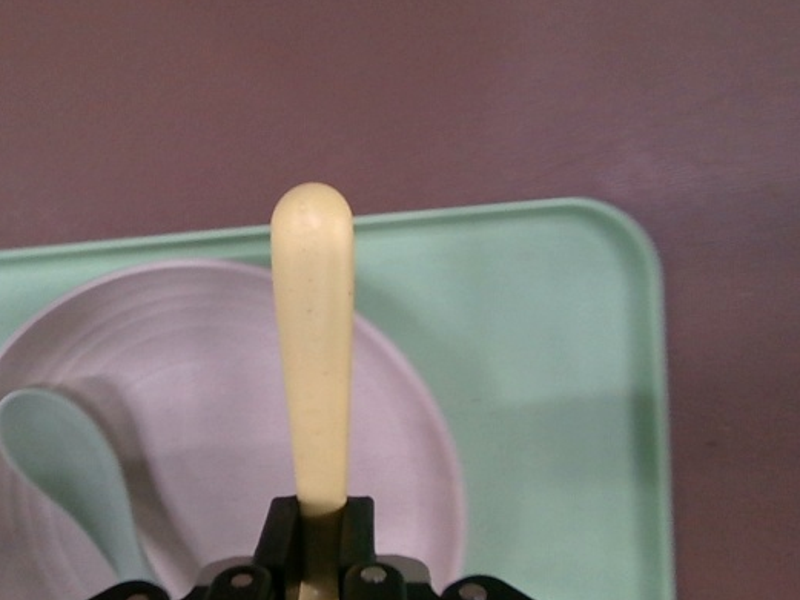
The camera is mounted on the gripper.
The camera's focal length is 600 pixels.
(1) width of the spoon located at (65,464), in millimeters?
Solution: 28 mm
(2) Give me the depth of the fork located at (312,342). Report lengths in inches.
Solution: 5.0 in
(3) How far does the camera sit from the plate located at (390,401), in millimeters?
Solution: 239 mm
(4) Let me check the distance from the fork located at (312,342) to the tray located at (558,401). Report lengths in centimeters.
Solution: 14.5 cm
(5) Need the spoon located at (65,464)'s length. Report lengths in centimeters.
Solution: 7.4 cm
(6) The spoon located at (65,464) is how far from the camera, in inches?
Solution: 9.0 in
